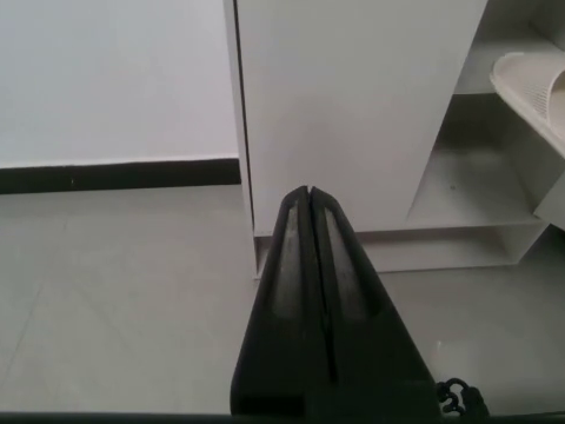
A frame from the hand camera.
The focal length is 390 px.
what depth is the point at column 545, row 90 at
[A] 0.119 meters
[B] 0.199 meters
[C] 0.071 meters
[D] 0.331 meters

D

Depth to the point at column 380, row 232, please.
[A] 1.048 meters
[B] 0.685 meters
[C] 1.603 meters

B

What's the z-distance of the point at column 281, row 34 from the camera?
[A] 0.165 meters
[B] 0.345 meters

B

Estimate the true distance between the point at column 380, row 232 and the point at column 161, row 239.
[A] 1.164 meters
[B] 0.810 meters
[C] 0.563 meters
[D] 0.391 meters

D

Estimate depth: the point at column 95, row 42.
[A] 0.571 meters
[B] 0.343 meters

A

